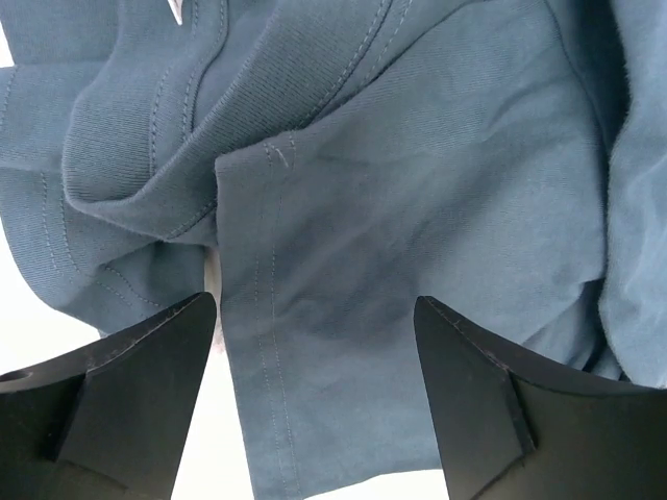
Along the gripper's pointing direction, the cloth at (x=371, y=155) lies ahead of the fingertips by 0.8 inches.
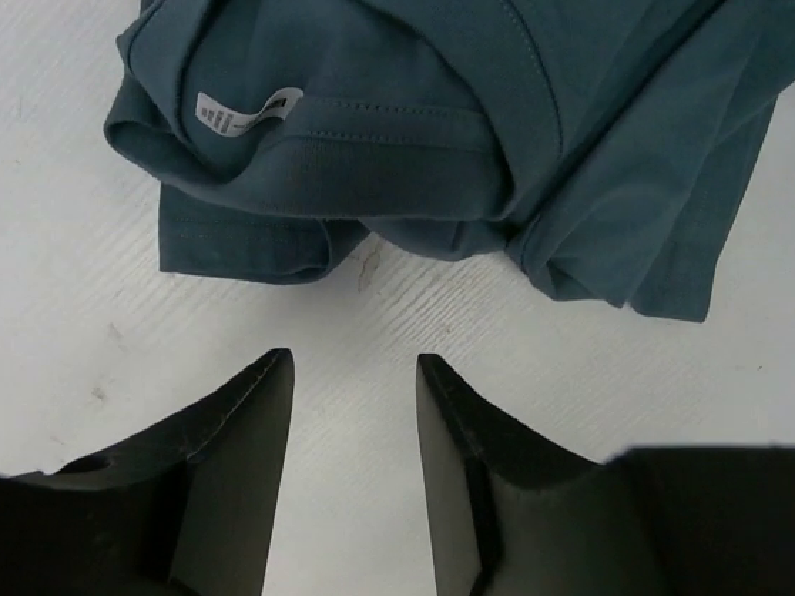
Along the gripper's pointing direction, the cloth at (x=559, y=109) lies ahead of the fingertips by 2.4 inches.
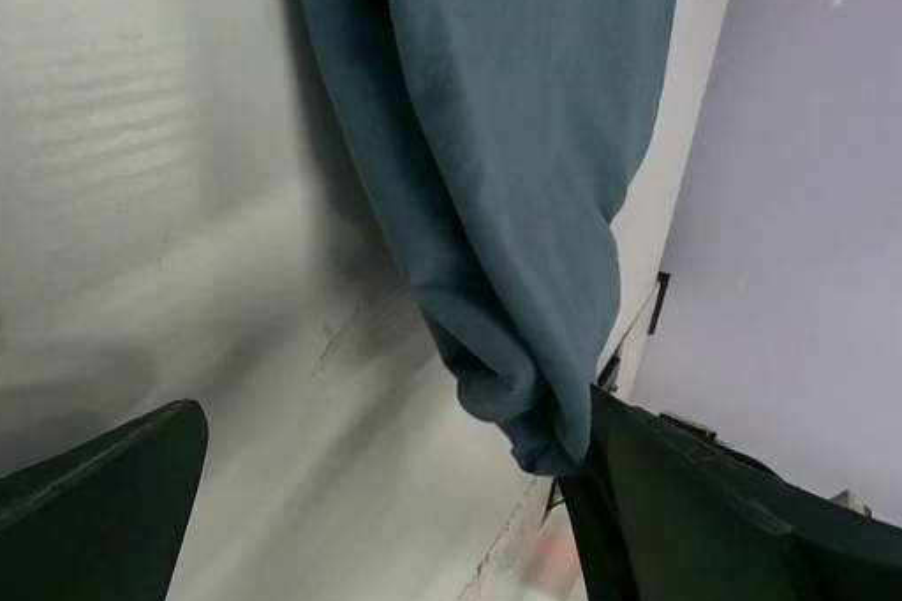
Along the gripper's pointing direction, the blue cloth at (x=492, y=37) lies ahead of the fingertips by 4.3 inches.
